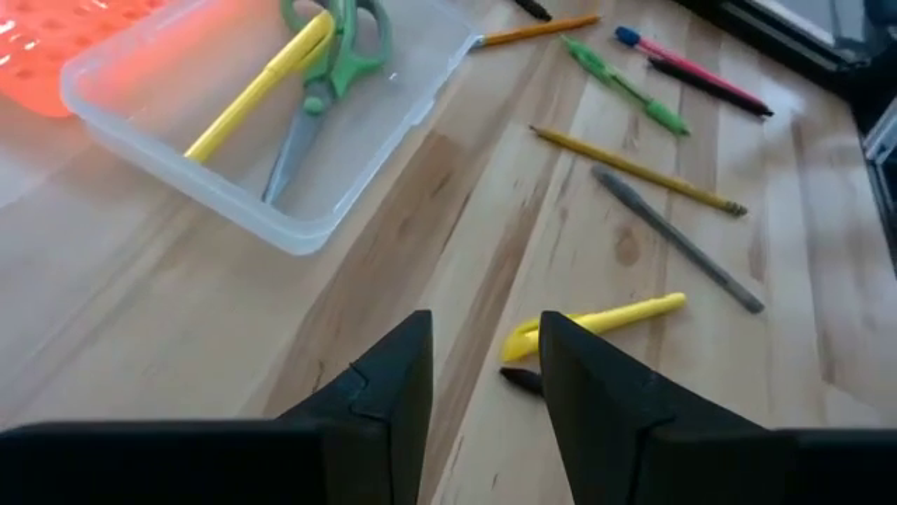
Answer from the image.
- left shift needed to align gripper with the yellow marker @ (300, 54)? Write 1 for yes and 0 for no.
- 1
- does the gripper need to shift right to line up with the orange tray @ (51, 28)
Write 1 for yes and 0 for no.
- 0
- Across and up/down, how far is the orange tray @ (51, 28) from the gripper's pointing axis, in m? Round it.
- The gripper should go 0.23m to the left and 0.09m up.
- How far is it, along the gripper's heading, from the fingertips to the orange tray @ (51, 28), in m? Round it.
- The orange tray @ (51, 28): 0.17m.
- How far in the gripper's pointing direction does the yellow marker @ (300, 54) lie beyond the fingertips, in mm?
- 195mm or so.
